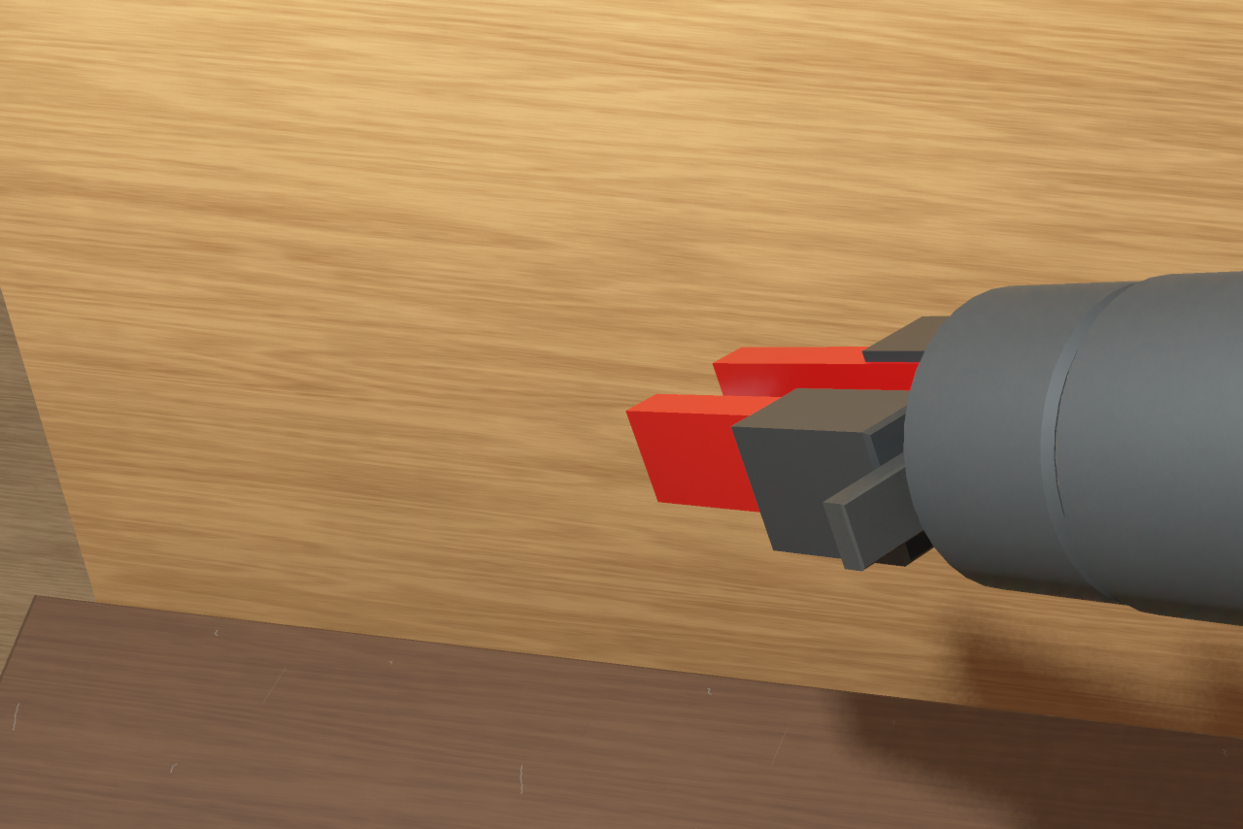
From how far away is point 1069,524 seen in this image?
0.358 m

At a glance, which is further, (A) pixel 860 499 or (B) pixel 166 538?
(B) pixel 166 538

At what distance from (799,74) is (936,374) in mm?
223

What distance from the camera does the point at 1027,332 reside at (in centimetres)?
37.4

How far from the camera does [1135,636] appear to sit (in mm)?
756

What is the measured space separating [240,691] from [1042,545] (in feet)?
1.329

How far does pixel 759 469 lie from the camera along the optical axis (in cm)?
42.6

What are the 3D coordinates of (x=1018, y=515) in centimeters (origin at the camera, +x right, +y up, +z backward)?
(7.2, -1.8, -36.9)

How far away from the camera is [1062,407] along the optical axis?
356mm

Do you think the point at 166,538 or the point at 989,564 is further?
the point at 166,538

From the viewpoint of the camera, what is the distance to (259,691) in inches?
27.86

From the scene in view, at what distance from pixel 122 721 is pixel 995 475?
418mm

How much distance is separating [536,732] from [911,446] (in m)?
0.337

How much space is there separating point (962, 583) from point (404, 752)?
0.701ft

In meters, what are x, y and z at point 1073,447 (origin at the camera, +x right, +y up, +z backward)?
(0.078, -0.006, -0.353)

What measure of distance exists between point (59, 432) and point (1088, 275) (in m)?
0.379

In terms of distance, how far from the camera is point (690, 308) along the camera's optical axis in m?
0.664

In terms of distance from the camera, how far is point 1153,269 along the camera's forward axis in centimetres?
62.4

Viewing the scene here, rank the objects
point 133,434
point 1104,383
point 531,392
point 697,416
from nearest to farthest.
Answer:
point 1104,383
point 697,416
point 531,392
point 133,434

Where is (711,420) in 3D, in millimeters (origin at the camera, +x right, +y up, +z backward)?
(20, -1, -453)

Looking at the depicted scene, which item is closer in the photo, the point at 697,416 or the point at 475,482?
the point at 697,416

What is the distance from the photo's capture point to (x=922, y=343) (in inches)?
17.27

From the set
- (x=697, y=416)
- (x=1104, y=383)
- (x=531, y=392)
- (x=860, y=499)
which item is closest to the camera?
(x=1104, y=383)
